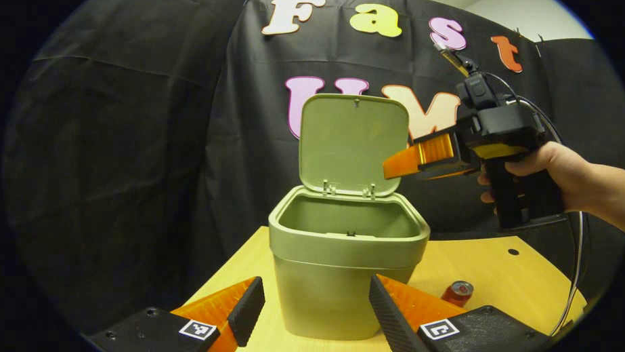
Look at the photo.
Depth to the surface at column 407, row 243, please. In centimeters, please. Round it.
~21 cm.
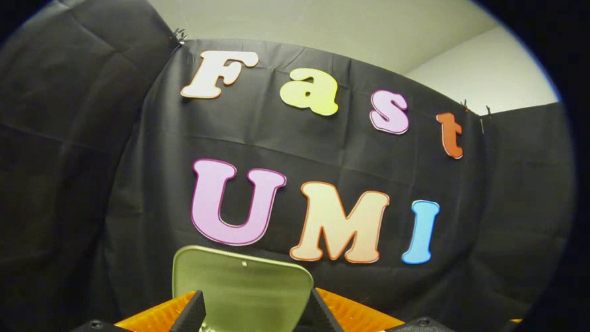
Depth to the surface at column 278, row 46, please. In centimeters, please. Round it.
~85 cm.
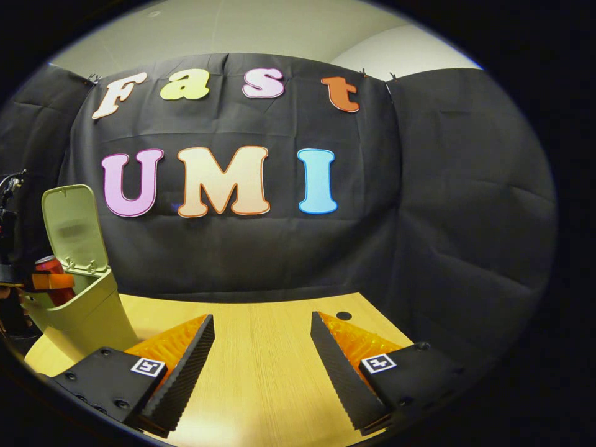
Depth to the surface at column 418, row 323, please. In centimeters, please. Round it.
~79 cm.
